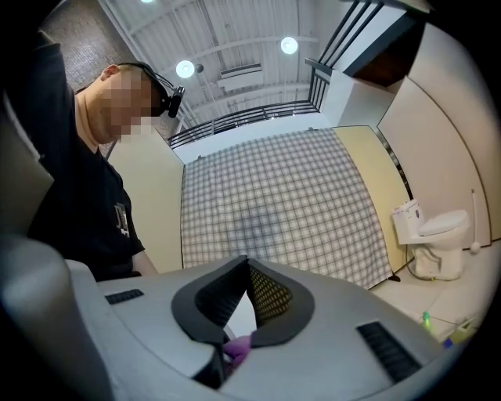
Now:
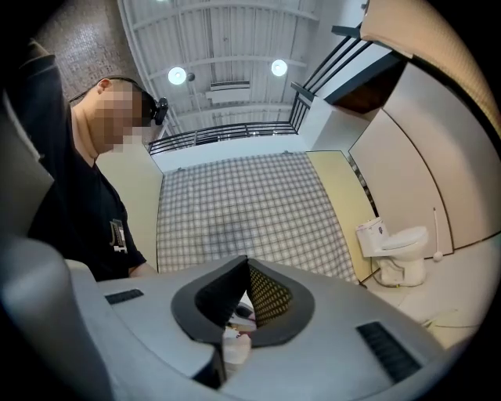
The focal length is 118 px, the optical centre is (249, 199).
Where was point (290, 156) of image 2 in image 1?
[315, 133]
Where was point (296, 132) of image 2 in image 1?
[317, 111]
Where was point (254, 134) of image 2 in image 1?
[272, 116]
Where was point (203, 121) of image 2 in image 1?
[219, 110]
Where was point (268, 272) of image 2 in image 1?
on the gripper
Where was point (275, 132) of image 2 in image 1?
[295, 112]
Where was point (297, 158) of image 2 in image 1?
[324, 135]
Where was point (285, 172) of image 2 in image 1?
[312, 150]
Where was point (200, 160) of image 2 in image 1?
[220, 146]
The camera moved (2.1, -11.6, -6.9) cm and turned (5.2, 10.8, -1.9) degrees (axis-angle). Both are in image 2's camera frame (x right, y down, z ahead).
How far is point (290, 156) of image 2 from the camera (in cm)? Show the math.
Match in image 1: (315, 133)
Lens distortion: too large to triangulate
Estimated depth ≈ 147.5 cm
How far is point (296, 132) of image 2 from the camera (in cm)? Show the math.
Match in image 1: (317, 111)
Lens distortion: too large to triangulate
Estimated depth ≈ 310.6 cm
